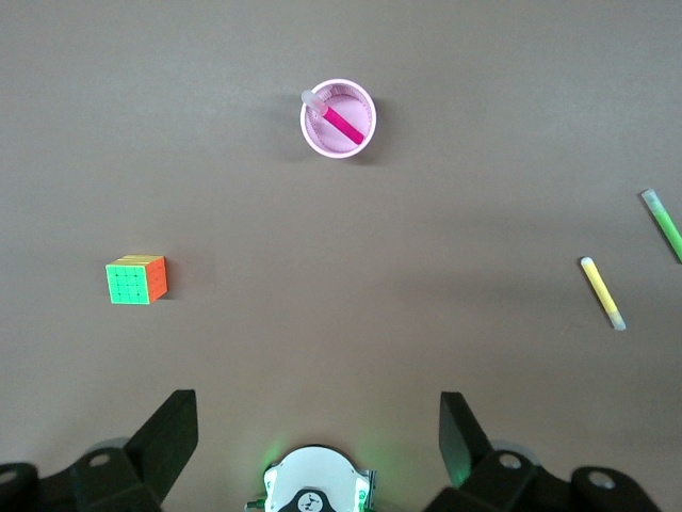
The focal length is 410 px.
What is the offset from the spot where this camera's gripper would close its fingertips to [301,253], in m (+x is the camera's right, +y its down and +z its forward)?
(-0.055, -0.073, 0.469)

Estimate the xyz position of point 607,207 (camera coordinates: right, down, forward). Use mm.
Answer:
(382, -77, 593)

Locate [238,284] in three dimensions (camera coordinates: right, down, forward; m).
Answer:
(-0.167, 0.037, 0.652)

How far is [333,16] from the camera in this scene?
54.4cm

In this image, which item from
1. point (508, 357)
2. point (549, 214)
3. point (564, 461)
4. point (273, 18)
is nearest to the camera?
point (273, 18)

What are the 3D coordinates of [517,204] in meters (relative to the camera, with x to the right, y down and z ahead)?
(0.252, -0.082, 0.598)

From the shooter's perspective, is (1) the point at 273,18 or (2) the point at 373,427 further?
(2) the point at 373,427

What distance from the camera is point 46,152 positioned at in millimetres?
610

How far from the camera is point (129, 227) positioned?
0.64 m

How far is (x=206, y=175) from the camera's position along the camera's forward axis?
60.9cm

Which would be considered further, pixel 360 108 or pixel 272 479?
pixel 272 479

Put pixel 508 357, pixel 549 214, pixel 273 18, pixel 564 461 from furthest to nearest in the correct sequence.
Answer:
pixel 564 461
pixel 508 357
pixel 549 214
pixel 273 18

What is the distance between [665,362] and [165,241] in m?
0.81

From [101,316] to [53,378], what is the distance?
159 millimetres

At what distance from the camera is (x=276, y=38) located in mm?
555

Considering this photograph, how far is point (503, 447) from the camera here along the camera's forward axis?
70.7 centimetres

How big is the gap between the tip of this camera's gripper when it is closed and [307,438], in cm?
61.5

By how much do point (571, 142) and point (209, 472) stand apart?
810 millimetres

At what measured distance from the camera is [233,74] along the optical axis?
0.57 metres

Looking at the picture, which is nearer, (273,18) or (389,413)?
(273,18)

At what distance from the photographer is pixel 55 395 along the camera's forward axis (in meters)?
0.72

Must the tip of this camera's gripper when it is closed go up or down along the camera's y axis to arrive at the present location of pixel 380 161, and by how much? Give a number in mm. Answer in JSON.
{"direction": "up", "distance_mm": 204}

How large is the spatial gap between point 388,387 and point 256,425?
0.795ft

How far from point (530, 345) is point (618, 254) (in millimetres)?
188

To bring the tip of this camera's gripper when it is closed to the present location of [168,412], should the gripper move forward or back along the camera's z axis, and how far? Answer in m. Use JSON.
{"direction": "back", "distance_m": 0.034}

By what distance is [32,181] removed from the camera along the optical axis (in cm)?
62.3

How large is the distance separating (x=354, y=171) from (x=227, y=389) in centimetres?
42.4
